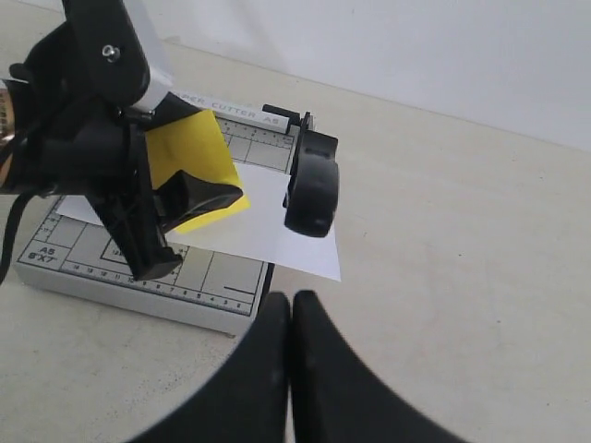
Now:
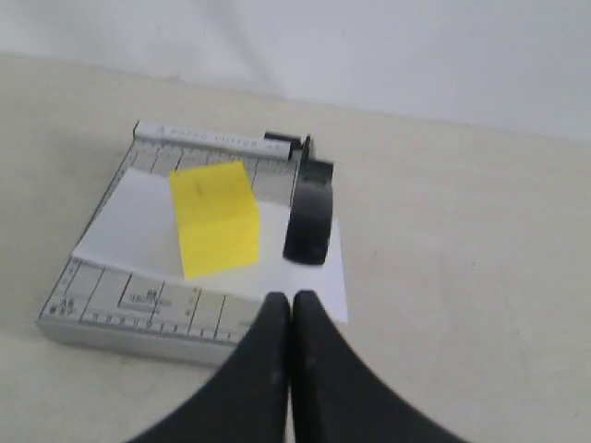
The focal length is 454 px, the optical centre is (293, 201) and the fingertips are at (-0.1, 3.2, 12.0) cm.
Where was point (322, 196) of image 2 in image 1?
[328, 169]
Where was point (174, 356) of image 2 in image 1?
[155, 314]
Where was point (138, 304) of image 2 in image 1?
[121, 257]
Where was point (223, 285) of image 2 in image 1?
[212, 244]
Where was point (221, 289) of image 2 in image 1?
[209, 247]
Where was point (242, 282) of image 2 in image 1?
[232, 245]
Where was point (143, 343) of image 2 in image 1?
[124, 298]
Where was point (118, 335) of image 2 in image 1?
[98, 287]
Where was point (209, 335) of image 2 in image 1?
[192, 295]
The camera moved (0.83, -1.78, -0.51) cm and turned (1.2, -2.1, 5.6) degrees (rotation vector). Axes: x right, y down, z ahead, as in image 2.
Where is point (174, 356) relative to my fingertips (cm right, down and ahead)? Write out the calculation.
Match in image 1: (155, 314)
Lens distortion: small
With the camera's turn undone = (155, 314) rotated by (-1.2, 2.1, -5.6) degrees = (184, 335)
Parallax in y = 335 − 356 = -21 px
Pixels from centre = 335 − 201 = 134 px
Depth = (focal length × move down − pixels from centre × move ahead) ÷ parallax = (454 × (-1.78) − 134 × (-0.51)) ÷ (-21) = (-808.12 − (-68.34)) ÷ (-21) = -739.78 ÷ (-21) = 35.2 cm
Right of the camera = (x − centre x) × depth ÷ focal length = (174 − 293) × 35.2 ÷ 454 = -9.2 cm
Down from the camera = (y − centre y) × depth ÷ focal length = (356 − 201) × 35.2 ÷ 454 = 12.0 cm
Offset = (right, down, depth) − fingertips = (-9.2, 12.0, 35.2) − (-0.1, 3.2, 12.0) = (-9.1, 8.8, 23.2) cm
Between the fingers? no
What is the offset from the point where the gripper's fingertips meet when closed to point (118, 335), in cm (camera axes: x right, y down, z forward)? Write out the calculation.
Match in image 1: (98, 287)
Lens distortion: small
With the camera's turn undone = (98, 287) rotated by (-1.2, 2.1, -5.6) degrees = (126, 313)
Parallax in y = 313 − 335 = -22 px
Pixels from centre = 313 − 201 = 112 px
Depth = (focal length × move down − pixels from centre × move ahead) ÷ parallax = (454 × (-1.78) − 112 × (-0.51)) ÷ (-22) = (-808.12 − (-57.12)) ÷ (-22) = -751 ÷ (-22) = 34.1 cm
Right of the camera ≈ -13.0 cm
Down from the camera ≈ 10.0 cm
Offset = (right, down, depth) − fingertips = (-13.0, 10.0, 34.1) − (-0.1, 3.2, 12.0) = (-12.9, 6.8, 22.1) cm
Between the fingers? no
